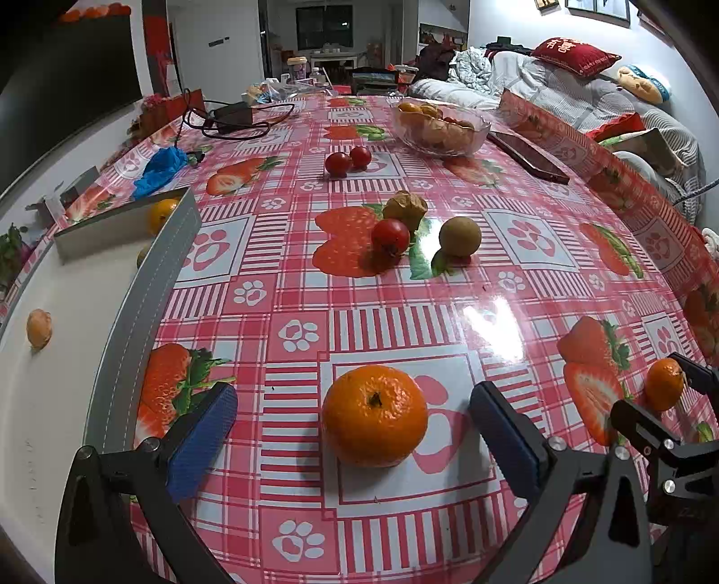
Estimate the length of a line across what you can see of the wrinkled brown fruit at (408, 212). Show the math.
True size ≈ 2.4 cm
Edge pixels: (389, 199), (421, 220)
Apparent size = √((421 − 389)² + (220 − 199)²) = 38 px
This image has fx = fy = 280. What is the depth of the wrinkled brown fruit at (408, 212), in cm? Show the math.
Distance from the camera = focal length × true size / apparent size = 280 × 2.4 / 38 = 17.7 cm
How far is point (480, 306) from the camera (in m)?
0.14
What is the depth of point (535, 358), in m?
0.12
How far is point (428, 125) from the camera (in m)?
0.24
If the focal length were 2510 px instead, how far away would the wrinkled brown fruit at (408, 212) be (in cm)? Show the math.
Distance from the camera = focal length × true size / apparent size = 2510 × 2.4 / 38 = 158.5 cm
